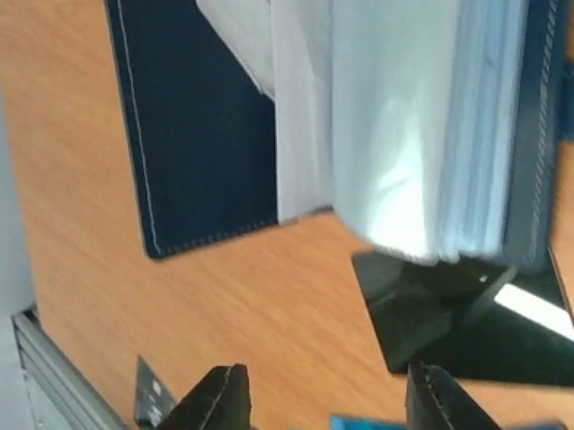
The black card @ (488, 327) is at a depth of 19.2 cm.
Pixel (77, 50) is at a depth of 36.3 cm.
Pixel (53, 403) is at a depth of 65.3 cm.
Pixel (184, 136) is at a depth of 18.2 cm.
